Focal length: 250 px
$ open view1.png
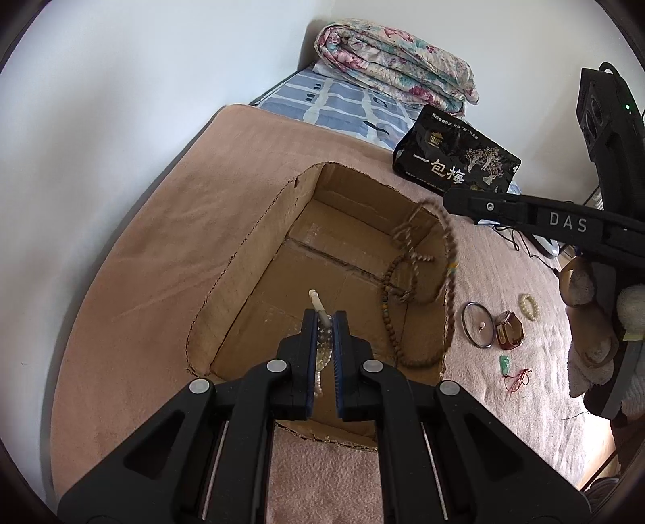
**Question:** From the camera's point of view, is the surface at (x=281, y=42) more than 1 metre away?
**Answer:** no

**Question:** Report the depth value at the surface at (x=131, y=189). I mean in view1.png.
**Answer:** 0.233 metres

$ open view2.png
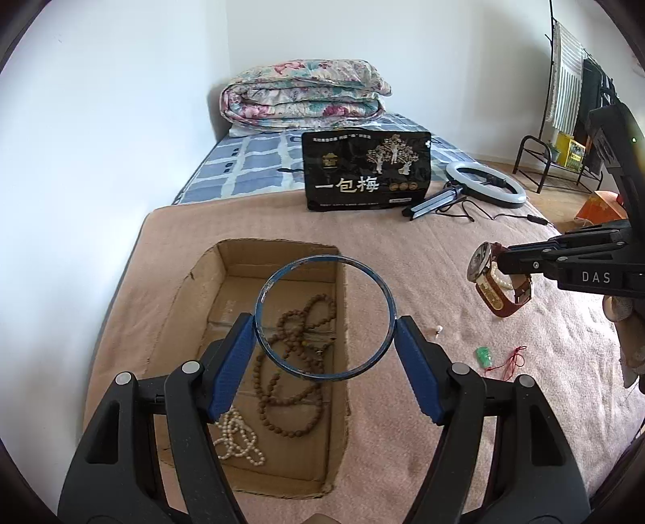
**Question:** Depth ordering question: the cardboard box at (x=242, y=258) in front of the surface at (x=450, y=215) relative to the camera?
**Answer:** yes

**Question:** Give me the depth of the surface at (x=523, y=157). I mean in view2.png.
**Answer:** 1.579 metres

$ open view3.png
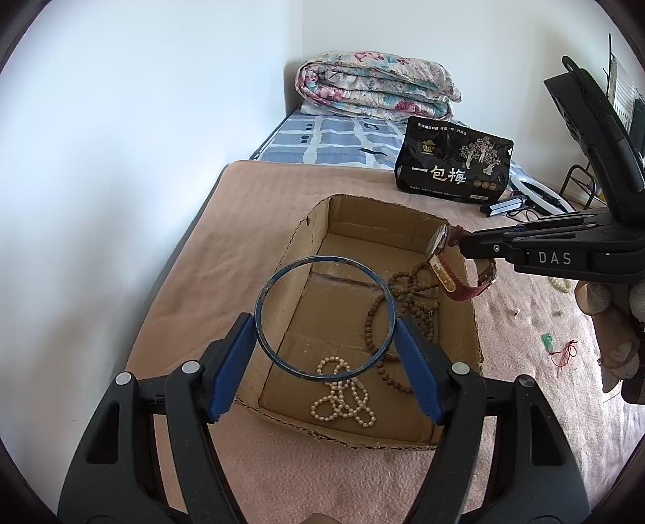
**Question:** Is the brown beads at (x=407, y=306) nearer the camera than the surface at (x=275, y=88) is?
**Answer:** yes

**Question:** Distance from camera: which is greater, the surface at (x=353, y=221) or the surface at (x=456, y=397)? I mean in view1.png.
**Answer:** the surface at (x=353, y=221)

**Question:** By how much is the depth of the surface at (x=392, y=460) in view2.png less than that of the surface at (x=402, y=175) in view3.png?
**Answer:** 0.267 metres

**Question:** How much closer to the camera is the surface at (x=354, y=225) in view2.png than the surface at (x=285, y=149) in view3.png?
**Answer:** 0.205 metres

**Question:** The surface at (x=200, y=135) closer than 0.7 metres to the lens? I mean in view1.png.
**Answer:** yes

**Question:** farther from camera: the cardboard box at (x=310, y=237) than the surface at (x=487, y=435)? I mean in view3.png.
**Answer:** yes

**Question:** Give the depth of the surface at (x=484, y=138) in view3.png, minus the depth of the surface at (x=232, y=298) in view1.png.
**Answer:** 0.170 metres

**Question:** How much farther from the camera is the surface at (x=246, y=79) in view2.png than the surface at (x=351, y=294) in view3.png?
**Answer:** 0.495 metres

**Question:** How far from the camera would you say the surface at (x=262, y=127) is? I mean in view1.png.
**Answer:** 0.395 metres

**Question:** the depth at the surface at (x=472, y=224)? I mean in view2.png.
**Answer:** 0.430 metres

